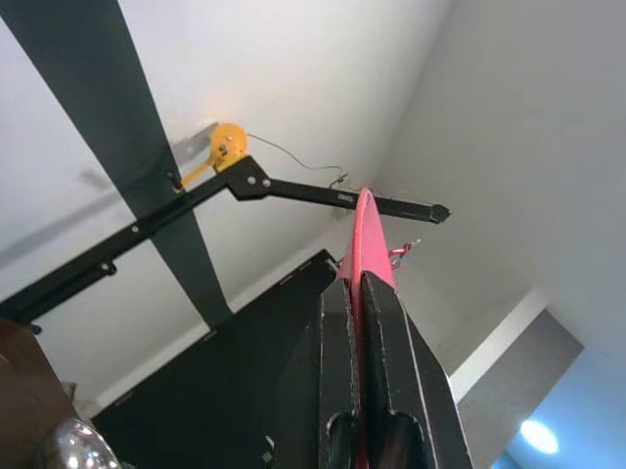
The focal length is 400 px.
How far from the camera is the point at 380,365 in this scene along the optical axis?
75 millimetres

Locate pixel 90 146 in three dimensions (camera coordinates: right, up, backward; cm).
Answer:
(-53.7, 20.8, -94.0)

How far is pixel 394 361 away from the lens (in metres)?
0.075

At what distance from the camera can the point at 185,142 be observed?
1.155m

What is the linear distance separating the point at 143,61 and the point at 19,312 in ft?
2.116

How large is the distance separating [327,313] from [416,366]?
0.021 meters

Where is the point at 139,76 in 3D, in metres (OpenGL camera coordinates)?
(-0.401, 0.356, -0.896)

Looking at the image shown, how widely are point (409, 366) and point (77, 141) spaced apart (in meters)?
1.030

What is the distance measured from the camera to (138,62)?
870mm

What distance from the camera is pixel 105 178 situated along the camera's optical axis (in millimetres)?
1043

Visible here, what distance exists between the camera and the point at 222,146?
3.899ft

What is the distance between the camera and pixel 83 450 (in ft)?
1.950

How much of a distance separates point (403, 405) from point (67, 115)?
3.266ft

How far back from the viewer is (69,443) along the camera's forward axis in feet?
1.933

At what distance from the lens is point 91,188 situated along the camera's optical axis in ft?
3.402

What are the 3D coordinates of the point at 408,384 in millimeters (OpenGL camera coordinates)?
(17, -27, -71)
